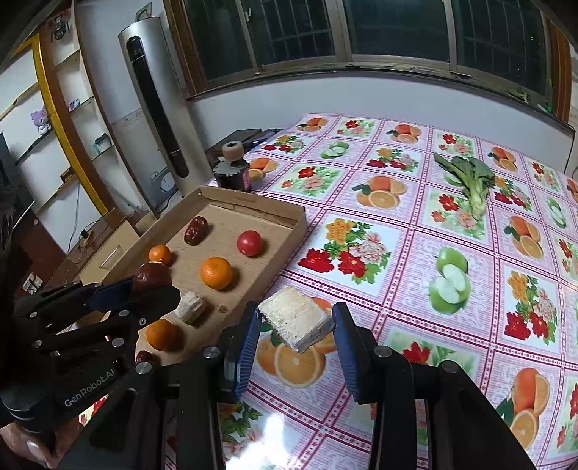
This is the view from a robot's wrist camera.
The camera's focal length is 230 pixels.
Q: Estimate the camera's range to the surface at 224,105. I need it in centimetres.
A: 161.6 centimetres
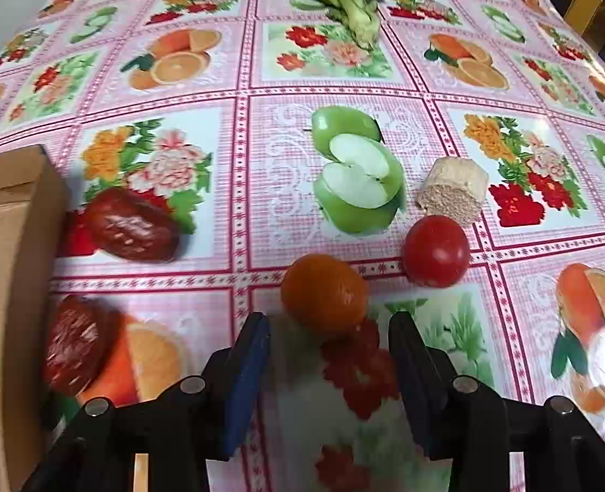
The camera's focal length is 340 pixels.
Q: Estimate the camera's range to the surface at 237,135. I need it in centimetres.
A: 18.1 centimetres
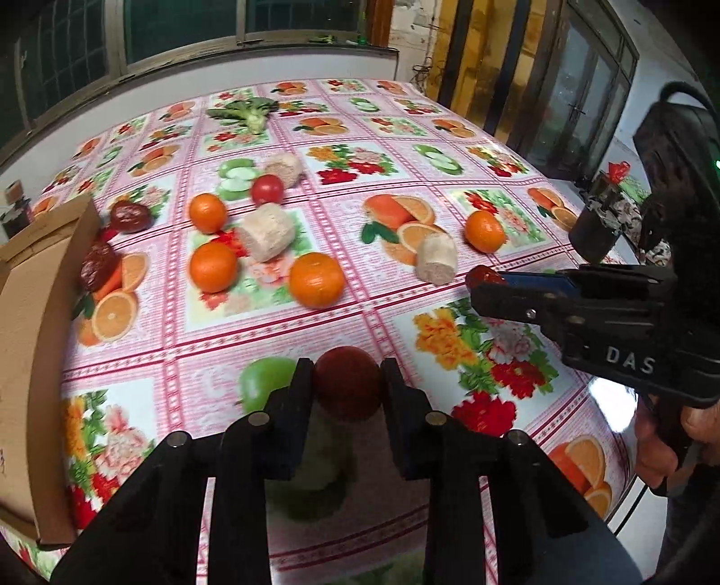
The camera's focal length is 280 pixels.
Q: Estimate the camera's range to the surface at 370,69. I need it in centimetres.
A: 107.4 centimetres
